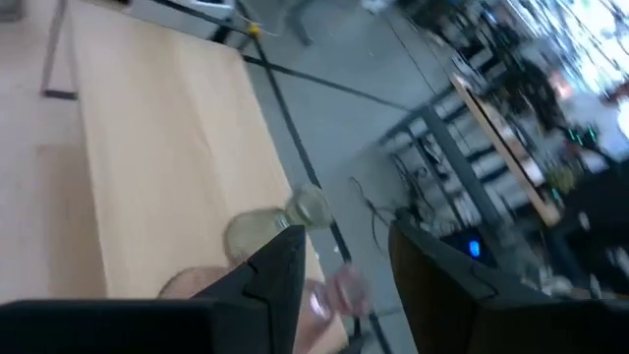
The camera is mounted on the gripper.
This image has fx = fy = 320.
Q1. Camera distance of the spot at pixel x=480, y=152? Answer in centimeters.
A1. Approximately 237.7 cm.

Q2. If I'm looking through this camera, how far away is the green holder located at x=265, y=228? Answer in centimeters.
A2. About 27.9 cm.

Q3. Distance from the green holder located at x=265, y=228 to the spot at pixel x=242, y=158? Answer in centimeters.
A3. They're about 10.6 cm apart.

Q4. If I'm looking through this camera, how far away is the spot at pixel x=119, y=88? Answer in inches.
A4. Roughly 11.8 in from the viewpoint.

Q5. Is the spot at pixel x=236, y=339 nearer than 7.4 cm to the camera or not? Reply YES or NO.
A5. YES

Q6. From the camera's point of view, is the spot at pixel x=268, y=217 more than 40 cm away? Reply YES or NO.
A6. NO

